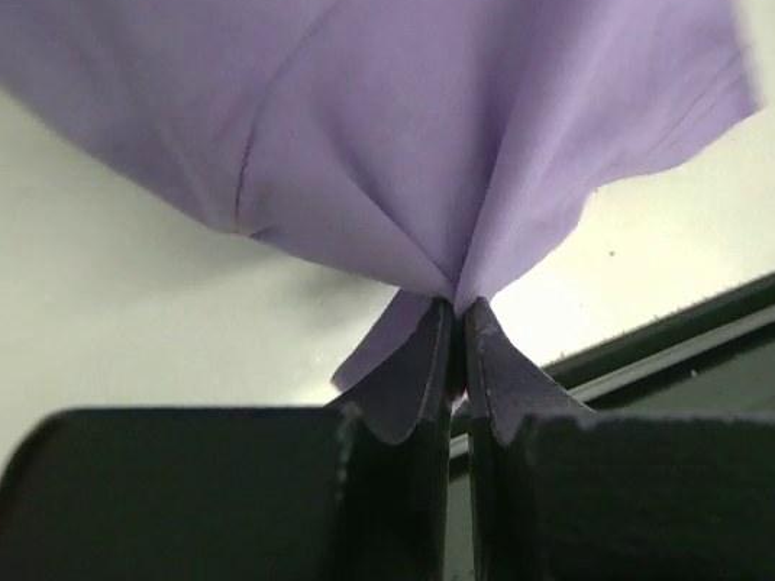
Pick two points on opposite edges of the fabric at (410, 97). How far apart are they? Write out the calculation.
Actual size ≈ 22.6 cm
Endpoints: (21, 97), (749, 97)
Size in the image = 749 - 21 = 728 px
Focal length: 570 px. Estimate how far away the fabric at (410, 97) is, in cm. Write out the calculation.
Distance = focal length · actual size / size in the image = 570 · 22.6 / 728 = 17.7 cm
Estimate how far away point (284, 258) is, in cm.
17.9
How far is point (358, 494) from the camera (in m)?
0.037
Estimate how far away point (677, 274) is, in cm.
24.0
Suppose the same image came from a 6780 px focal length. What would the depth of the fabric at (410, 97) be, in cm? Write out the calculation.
Distance = focal length · actual size / size in the image = 6780 · 22.6 / 728 = 210.5 cm
